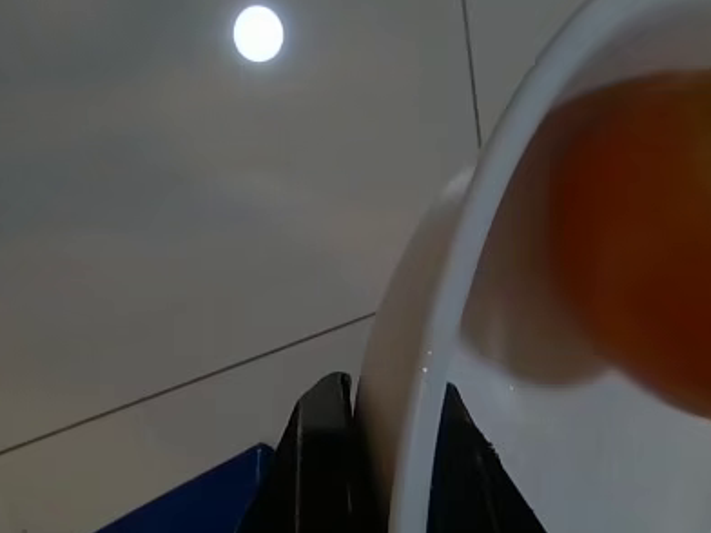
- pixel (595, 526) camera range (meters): 0.149
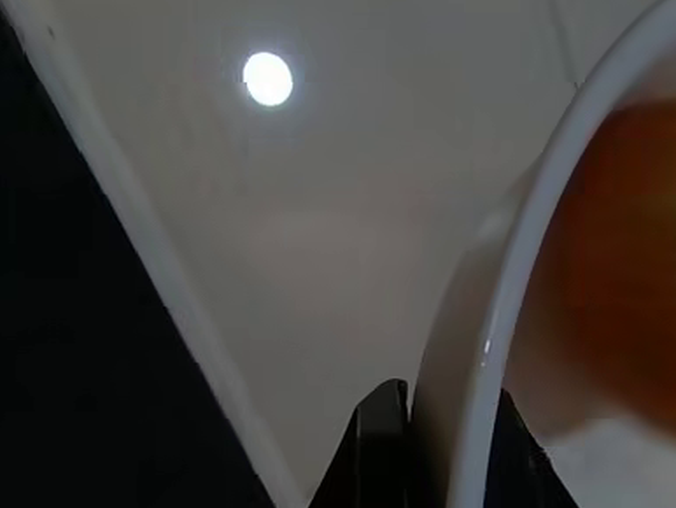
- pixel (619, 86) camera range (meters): 0.080
